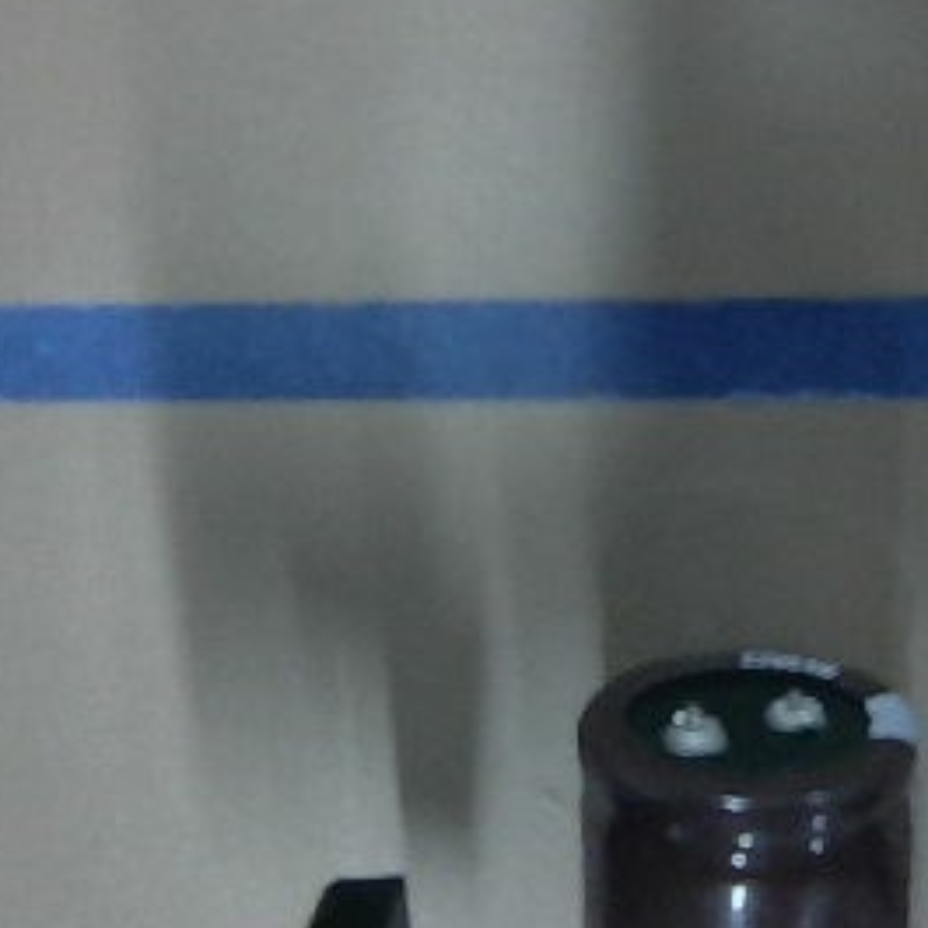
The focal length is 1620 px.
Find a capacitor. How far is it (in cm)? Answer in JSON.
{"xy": [740, 775], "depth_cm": 14.4}
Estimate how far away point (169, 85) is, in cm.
16.3
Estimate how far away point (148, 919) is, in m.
0.182
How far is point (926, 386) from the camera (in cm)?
16.1
